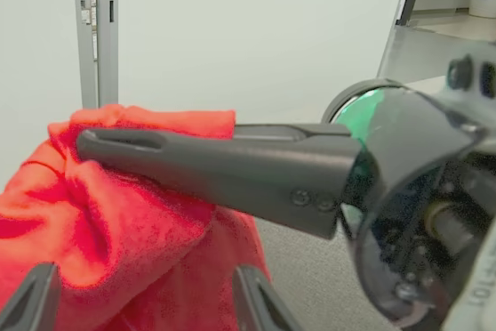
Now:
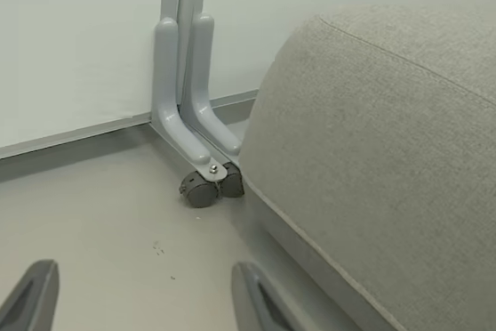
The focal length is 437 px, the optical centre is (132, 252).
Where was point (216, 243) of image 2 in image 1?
hidden
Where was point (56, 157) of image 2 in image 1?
hidden
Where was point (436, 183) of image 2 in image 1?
[272, 265]
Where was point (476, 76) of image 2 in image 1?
hidden
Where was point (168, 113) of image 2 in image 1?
hidden
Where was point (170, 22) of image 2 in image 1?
hidden
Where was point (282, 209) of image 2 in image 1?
hidden
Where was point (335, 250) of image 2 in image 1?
hidden
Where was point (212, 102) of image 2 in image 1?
hidden
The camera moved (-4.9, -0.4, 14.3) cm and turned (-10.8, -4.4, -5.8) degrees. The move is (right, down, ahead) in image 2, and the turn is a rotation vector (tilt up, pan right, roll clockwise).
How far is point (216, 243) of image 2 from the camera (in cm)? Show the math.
Match in image 1: hidden, so can't triangulate
Depth ≈ 67.9 cm
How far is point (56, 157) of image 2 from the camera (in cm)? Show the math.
Match in image 1: hidden, so can't triangulate
Depth ≈ 82.1 cm
